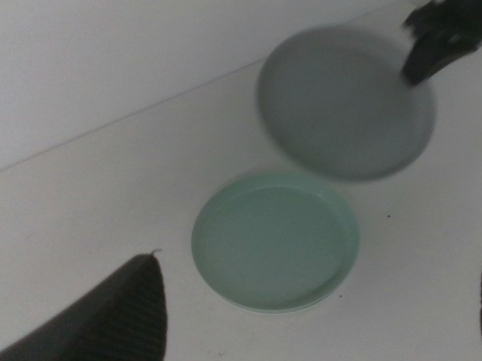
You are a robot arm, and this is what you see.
Width across the mint green bowl at [276, 233], please.
=> 185 millimeters.
